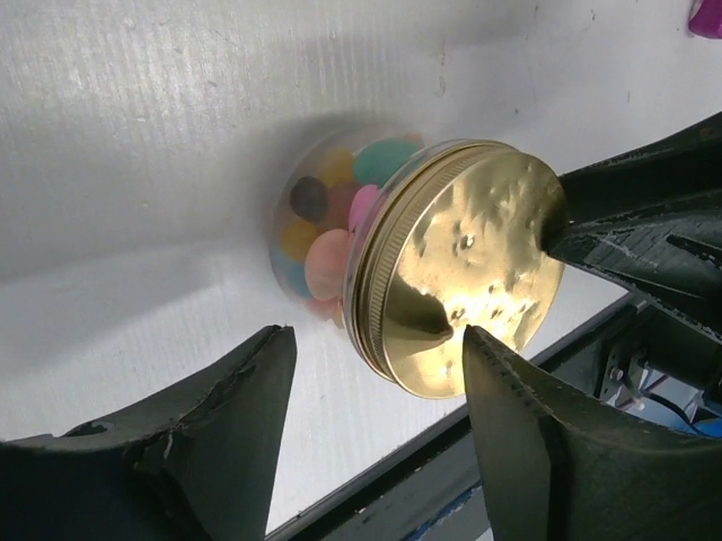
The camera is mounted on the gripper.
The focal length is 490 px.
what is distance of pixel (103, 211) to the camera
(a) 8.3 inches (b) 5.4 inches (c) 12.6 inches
(b)
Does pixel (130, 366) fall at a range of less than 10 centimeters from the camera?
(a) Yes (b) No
(b)
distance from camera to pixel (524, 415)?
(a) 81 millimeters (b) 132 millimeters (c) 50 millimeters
(a)
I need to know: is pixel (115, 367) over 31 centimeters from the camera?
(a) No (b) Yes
(a)
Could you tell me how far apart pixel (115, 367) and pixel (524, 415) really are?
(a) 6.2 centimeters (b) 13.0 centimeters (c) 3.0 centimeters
(b)
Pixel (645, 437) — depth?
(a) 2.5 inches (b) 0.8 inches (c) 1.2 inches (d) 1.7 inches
(a)
